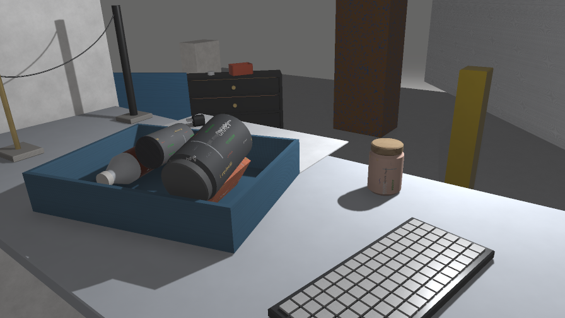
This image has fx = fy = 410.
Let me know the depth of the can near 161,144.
77.7 cm
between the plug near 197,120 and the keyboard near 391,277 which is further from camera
the plug
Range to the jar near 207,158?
60.0 cm
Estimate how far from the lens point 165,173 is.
60.4 cm
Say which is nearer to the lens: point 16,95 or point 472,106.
point 16,95
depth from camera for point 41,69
122.3 cm
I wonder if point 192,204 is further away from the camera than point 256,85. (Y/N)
N
